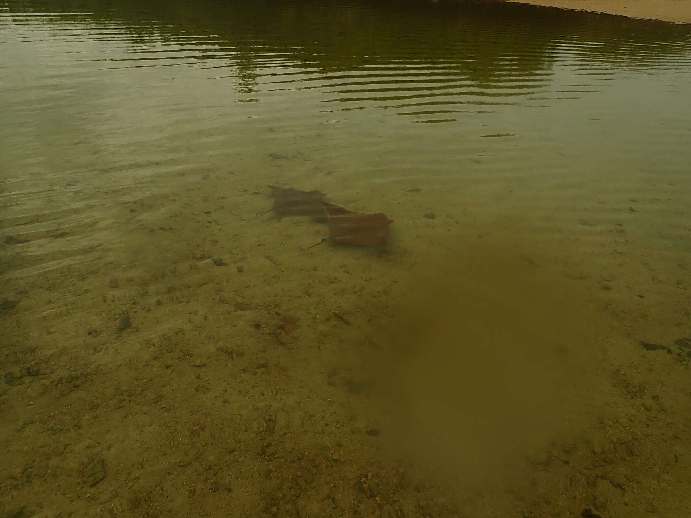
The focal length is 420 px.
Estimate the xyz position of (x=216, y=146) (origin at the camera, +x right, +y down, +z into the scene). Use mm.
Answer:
(-1986, -1736, 6523)

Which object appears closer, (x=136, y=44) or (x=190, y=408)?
(x=190, y=408)

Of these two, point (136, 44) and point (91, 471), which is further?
point (136, 44)

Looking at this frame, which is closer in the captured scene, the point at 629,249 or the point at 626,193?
the point at 629,249

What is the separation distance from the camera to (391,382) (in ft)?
10.1

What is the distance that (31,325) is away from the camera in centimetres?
334

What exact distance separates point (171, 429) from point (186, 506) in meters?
0.52

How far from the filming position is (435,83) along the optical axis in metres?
10.6

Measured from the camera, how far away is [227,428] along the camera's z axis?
272 centimetres

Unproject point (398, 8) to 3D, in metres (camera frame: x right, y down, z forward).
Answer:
(3.27, -15.40, 26.02)

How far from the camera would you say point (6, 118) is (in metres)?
7.17

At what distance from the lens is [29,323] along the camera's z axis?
11.0 ft

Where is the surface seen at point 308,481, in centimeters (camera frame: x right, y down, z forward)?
(-21, 129, 246)

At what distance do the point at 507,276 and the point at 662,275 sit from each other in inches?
60.1

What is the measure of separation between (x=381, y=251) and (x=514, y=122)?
5.10 m

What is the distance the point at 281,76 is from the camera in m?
10.6

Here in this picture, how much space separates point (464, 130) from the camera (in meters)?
7.50

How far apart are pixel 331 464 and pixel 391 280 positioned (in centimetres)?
188

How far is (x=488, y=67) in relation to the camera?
1255cm

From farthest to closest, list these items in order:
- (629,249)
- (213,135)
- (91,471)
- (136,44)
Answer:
1. (136,44)
2. (213,135)
3. (629,249)
4. (91,471)

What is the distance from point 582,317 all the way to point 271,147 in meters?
4.84

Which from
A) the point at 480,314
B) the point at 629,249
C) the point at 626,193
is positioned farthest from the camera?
the point at 626,193

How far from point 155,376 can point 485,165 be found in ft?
17.0
